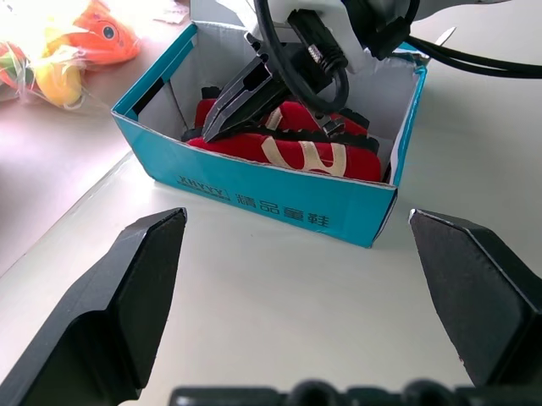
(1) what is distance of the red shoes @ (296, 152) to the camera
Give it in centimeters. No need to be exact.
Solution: Around 25 cm
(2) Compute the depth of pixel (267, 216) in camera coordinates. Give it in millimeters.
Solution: Around 292 mm
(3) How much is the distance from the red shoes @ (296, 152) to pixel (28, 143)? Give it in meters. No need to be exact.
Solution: Around 0.30 m
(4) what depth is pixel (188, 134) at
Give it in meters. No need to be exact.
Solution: Around 0.29 m
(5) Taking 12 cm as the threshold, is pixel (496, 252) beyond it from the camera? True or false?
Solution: False
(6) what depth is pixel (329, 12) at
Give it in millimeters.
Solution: Around 168 mm
